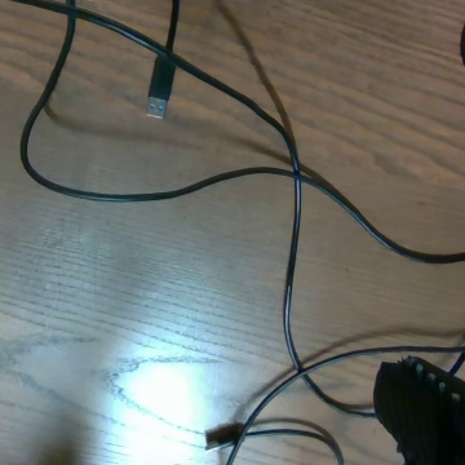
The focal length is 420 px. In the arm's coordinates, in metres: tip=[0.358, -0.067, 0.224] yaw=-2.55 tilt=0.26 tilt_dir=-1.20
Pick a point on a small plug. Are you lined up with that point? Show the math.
Small plug: pixel (164, 69)
Spot straight below the gripper: (167, 214)
Error right in the picture ≈ -0.003 m
Error up in the picture ≈ 0.105 m
Picture right, in the arm's axes = (cos(yaw), sin(yaw)) = (cos(-2.55), sin(-2.55)) = (-0.830, -0.558)
Picture up, in the arm's axes = (-sin(yaw), cos(yaw)) = (0.558, -0.830)
Move = error right × picture right + error up × picture up = -0.003 × (-0.830, -0.558) + 0.105 × (0.558, -0.830) = (0.061, -0.085) m
New position = tip + move = (0.358, -0.067) + (0.061, -0.085) = (0.419, -0.152) m
Length of the move = √(0.061² + (-0.085)²) = 0.105 m
Lined up (within 0.02 m)? 0.105 ≥ 0.02, so no
